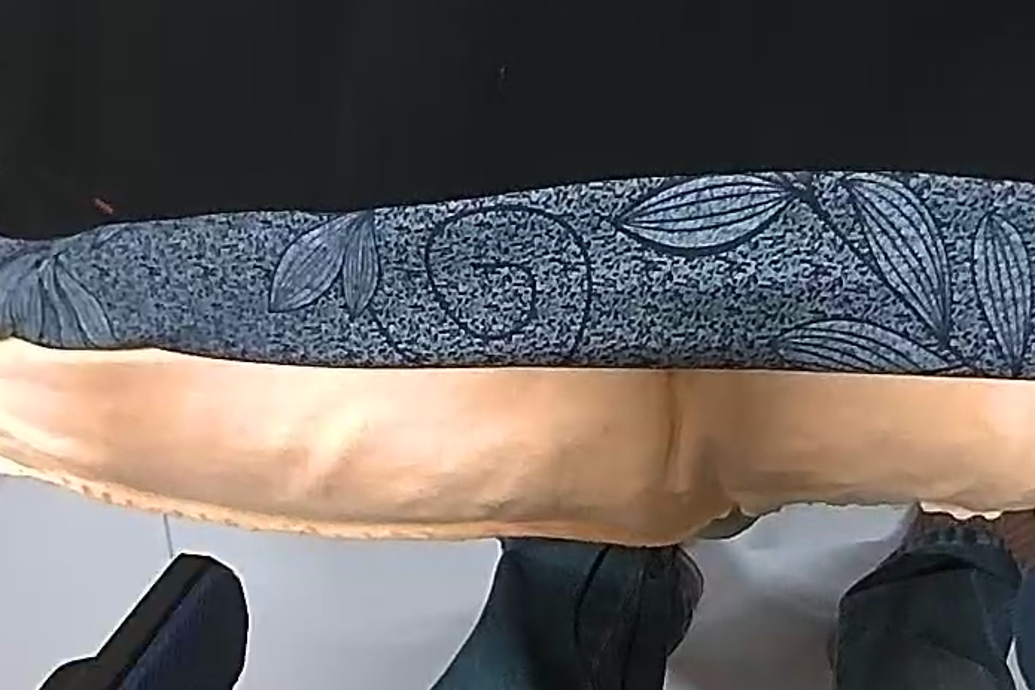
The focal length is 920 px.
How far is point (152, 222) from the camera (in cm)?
29.3
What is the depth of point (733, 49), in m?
0.261
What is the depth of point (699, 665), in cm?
75.6
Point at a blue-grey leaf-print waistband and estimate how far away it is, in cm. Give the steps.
Position in the image: (720, 270)
Edges: (826, 369), (830, 171)
Span in the image = √((830 - 826)² + (369 - 171)²) = 198 px
Actual span ≈ 6.0 cm
Depth = focal length · actual span / span in the image = 920 · 6.0 / 198 = 27.9 cm
